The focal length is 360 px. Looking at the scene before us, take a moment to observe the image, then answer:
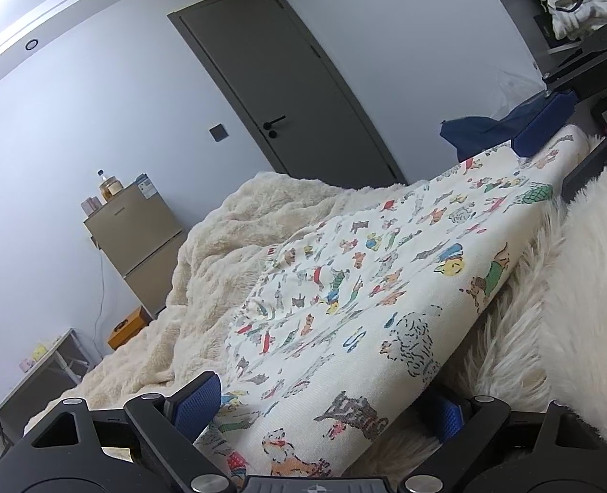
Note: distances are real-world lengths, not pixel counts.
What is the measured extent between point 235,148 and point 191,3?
1161mm

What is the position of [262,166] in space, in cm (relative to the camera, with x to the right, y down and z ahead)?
(-25.2, -49.5, 218.4)

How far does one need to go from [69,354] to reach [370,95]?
2.448 metres

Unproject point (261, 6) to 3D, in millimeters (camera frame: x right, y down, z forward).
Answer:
(-310, -1730, 2142)

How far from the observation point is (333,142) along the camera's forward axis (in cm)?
234.3

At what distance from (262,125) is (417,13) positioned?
3.770 feet

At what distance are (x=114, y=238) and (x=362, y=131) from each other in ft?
5.695

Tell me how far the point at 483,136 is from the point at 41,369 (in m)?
2.225

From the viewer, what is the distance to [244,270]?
2.050 feet

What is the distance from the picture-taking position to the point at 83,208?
1.503m

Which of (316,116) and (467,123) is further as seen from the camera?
(316,116)

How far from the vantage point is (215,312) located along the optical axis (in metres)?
0.616

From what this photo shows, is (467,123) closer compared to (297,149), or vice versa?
(467,123)

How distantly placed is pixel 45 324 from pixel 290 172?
178.1cm

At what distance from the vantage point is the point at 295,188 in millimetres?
857

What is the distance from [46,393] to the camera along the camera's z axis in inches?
58.23

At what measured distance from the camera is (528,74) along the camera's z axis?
130.7 centimetres

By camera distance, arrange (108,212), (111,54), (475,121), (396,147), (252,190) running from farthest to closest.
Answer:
(396,147), (111,54), (108,212), (475,121), (252,190)

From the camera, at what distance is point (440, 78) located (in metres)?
1.763

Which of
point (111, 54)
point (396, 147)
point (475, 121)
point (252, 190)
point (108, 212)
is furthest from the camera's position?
point (396, 147)

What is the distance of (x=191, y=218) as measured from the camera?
203.8cm

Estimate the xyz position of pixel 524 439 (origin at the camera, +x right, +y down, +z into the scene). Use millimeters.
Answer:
(58, 49, 71)

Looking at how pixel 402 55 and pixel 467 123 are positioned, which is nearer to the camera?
pixel 467 123
